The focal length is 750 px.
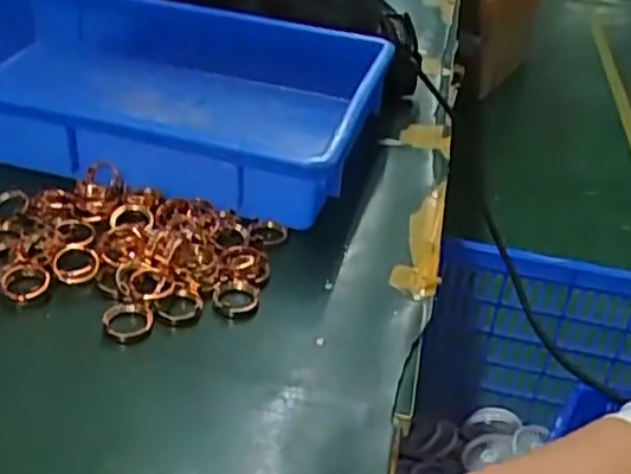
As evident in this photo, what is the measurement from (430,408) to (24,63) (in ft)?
2.84

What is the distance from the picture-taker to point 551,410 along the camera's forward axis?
47.87 inches

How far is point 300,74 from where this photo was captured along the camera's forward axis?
0.67 meters

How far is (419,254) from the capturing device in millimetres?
503

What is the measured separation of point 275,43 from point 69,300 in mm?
324

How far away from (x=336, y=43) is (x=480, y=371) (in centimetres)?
72.3

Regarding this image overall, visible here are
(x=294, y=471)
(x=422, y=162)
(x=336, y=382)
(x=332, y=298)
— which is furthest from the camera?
(x=422, y=162)

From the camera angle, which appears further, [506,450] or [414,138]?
[506,450]

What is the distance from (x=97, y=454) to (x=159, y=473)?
3.2 cm

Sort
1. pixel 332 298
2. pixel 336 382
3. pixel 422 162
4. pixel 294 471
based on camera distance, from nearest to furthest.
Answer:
pixel 294 471 < pixel 336 382 < pixel 332 298 < pixel 422 162

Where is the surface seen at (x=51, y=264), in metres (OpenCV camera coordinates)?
(-0.156, 0.016, 0.443)

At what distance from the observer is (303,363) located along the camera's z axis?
1.353ft

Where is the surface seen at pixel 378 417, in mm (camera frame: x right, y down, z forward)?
(32, 93, 385)

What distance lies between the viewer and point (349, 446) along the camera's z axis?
37.0 centimetres

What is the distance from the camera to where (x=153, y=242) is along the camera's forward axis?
45.5 centimetres

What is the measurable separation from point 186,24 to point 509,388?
0.83 metres

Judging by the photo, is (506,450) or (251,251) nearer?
(251,251)

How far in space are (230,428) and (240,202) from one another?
175mm

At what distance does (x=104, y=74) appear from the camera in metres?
0.67

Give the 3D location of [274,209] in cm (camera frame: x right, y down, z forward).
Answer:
(-2.8, -1.8, 49.7)

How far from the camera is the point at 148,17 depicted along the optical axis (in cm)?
66.6

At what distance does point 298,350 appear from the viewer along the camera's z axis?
1.380 feet

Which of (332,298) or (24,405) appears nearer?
(24,405)
